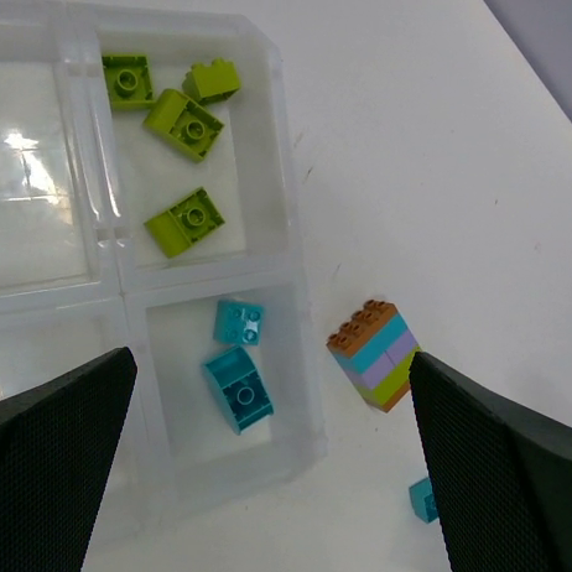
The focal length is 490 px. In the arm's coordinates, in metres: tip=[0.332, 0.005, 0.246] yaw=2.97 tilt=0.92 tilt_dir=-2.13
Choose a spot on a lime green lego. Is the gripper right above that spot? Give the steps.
Lime green lego: pixel (187, 222)
Spot straight below the gripper: (142, 308)
Gap right in the picture ≈ 0.029 m
Gap up in the picture ≈ 0.064 m
Picture right, in the arm's axes = (cos(yaw), sin(yaw)) = (cos(2.97), sin(2.97)) = (-0.985, 0.171)
Picture up, in the arm's axes = (-sin(yaw), cos(yaw)) = (-0.171, -0.985)
Move = gap right × picture right + gap up × picture up = 0.029 × (-0.985, 0.171) + 0.064 × (-0.171, -0.985) = (-0.040, -0.058) m
New position = tip + move = (0.332, 0.005) + (-0.040, -0.058) = (0.292, -0.053) m
Distance to move = √((-0.040)² + (-0.058)²) = 0.070 m
Lined up (within 0.02 m)? 0.070 ≥ 0.02, so no
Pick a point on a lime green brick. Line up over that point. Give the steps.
Lime green brick: pixel (176, 118)
Spot straight below the gripper: (142, 308)
Gap right in the picture ≈ 0.019 m
Gap up in the picture ≈ 0.135 m
Picture right, in the arm's axes = (cos(yaw), sin(yaw)) = (cos(2.97), sin(2.97)) = (-0.985, 0.171)
Picture up, in the arm's axes = (-sin(yaw), cos(yaw)) = (-0.171, -0.985)
Move = gap right × picture right + gap up × picture up = 0.019 × (-0.985, 0.171) + 0.135 × (-0.171, -0.985) = (-0.042, -0.130) m
New position = tip + move = (0.332, 0.005) + (-0.042, -0.130) = (0.290, -0.125) m
Distance to move = √((-0.042)² + (-0.130)²) = 0.137 m
Lined up before the move (within 0.02 m)? 0.137 ≥ 0.02, so no
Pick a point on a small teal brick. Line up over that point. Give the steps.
Small teal brick: pixel (421, 494)
Spot straight below the gripper: (142, 308)
Gap right in the picture ≈ 0.269 m
Gap up in the picture ≈ -0.193 m
Picture right, in the arm's axes = (cos(yaw), sin(yaw)) = (cos(2.97), sin(2.97)) = (-0.985, 0.171)
Picture up, in the arm's axes = (-sin(yaw), cos(yaw)) = (-0.171, -0.985)
Move = gap right × picture right + gap up × picture up = 0.269 × (-0.985, 0.171) + (-0.193) × (-0.171, -0.985) = (-0.232, 0.236) m
New position = tip + move = (0.332, 0.005) + (-0.232, 0.236) = (0.100, 0.241) m
Distance to move = √((-0.232)² + 0.236²) = 0.331 m
Lined up before the move (within 0.02 m)? 0.331 ≥ 0.02, so no
